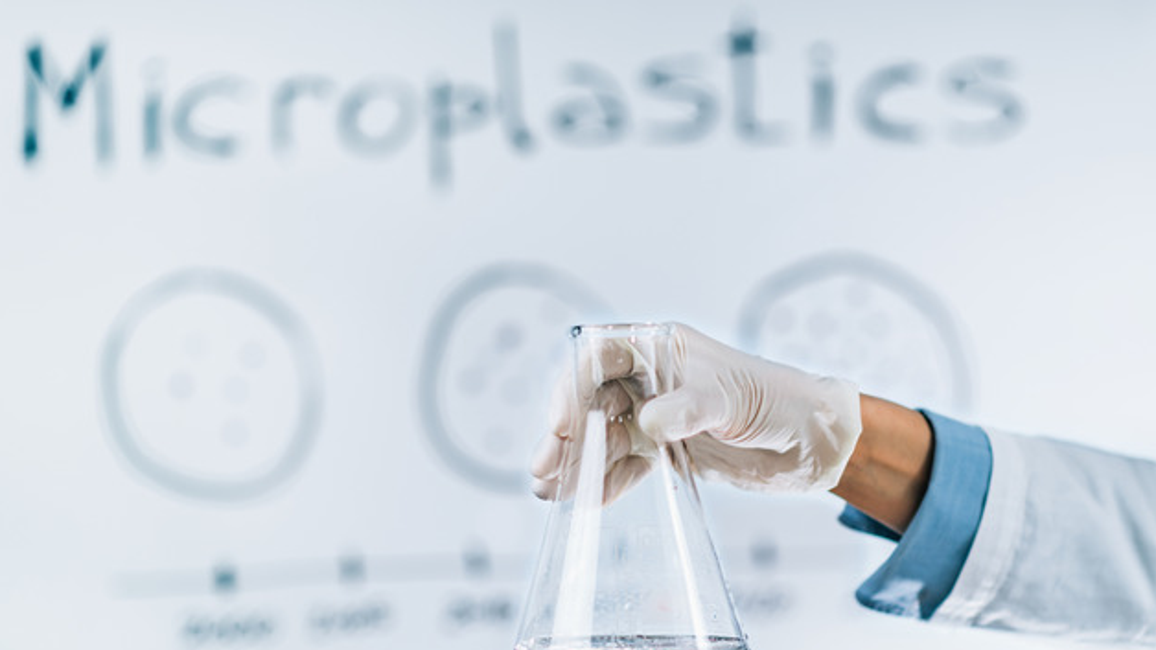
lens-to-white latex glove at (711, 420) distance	731 mm.
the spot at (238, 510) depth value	1118 mm.
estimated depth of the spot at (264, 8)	1132 mm.
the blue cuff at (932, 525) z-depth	798 mm.
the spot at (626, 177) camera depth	1159 mm.
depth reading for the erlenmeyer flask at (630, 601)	636 mm.
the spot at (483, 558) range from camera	1134 mm.
